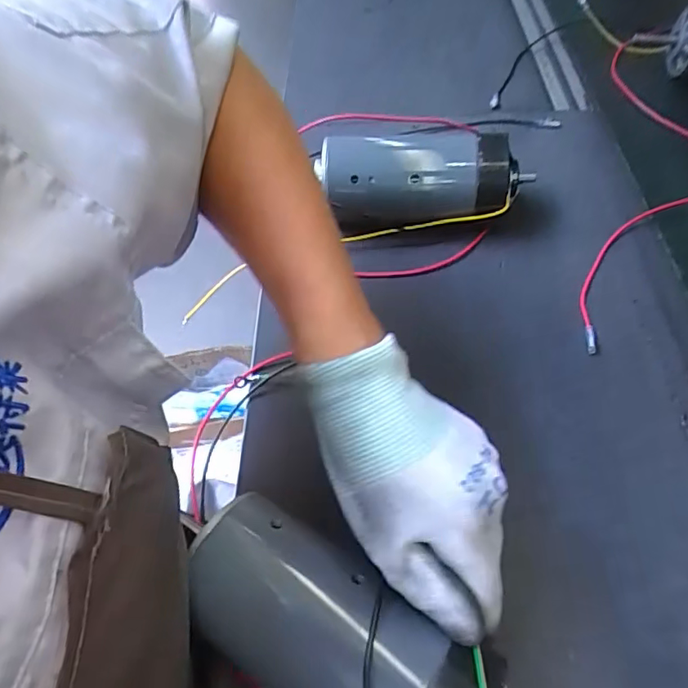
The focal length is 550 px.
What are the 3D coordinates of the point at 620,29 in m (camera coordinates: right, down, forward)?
(0.391, -0.444, 0.784)

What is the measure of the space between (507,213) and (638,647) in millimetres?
344

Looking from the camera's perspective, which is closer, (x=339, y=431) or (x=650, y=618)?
(x=339, y=431)

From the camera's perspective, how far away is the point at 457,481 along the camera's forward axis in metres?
0.245

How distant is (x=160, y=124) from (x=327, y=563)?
0.705ft

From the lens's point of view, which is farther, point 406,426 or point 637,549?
point 637,549

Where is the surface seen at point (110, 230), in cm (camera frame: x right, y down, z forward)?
(-7.7, -3.8, 18.4)

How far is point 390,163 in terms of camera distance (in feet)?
1.531

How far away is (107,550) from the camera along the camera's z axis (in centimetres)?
17.4

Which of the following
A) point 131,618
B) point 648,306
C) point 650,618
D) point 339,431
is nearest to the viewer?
point 131,618

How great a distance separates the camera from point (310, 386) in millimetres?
256

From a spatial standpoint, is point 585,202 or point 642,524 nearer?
point 642,524

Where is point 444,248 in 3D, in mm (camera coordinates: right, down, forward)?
(89, -85, 496)

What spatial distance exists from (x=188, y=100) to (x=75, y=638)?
0.213m

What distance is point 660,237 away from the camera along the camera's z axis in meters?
0.484

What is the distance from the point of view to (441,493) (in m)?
0.241

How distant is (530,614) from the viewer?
31.2 centimetres

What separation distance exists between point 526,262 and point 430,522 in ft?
0.978

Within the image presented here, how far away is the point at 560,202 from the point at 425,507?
14.78 inches

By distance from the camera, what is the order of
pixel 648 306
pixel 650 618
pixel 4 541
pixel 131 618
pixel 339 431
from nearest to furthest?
pixel 4 541, pixel 131 618, pixel 339 431, pixel 650 618, pixel 648 306

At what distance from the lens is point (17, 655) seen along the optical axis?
15.1cm

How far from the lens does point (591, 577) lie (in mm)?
325

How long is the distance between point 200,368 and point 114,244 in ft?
2.469
